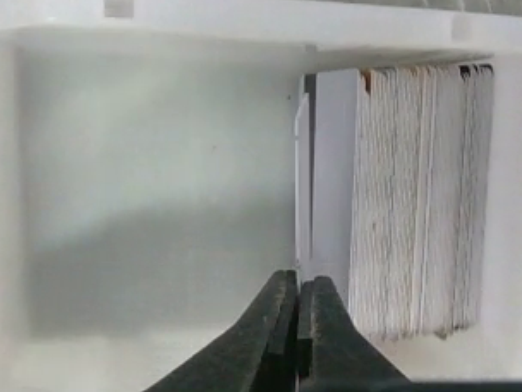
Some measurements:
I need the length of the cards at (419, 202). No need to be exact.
About 3 inches

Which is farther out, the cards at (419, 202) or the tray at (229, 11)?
The cards

